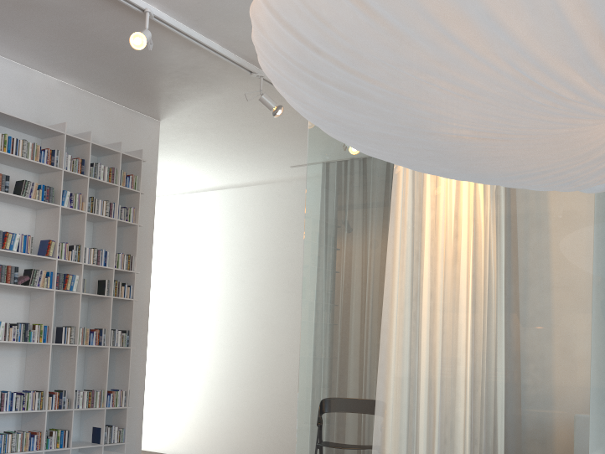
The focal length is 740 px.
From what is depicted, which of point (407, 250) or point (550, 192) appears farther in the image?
point (407, 250)

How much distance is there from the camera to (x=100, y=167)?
4799mm

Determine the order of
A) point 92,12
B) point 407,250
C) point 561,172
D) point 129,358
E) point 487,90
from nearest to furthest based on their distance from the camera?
point 487,90, point 561,172, point 407,250, point 92,12, point 129,358

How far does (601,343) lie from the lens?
240 cm

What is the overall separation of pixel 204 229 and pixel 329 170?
4.79m

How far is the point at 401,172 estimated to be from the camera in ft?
9.47

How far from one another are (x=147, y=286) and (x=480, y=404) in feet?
10.9

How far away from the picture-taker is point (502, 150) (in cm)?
141

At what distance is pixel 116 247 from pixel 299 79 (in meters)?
4.04

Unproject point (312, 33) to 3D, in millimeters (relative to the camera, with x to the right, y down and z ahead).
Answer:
(14, -286, 1135)

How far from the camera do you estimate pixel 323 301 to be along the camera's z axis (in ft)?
9.76

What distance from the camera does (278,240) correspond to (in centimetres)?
718

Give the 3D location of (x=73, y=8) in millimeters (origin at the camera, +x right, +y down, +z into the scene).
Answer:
(-1178, -1117, 3847)

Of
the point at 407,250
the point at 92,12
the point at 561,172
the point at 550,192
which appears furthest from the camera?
the point at 92,12

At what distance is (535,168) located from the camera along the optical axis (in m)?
1.52

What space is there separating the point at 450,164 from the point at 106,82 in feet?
12.4

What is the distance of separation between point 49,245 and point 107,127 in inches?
43.9

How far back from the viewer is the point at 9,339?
4114 millimetres

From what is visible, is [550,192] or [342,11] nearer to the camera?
[342,11]

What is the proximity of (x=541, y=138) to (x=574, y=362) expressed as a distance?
1.34 meters

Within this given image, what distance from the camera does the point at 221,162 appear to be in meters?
6.74

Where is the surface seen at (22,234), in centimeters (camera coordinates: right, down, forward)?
(-163, 4, 424)
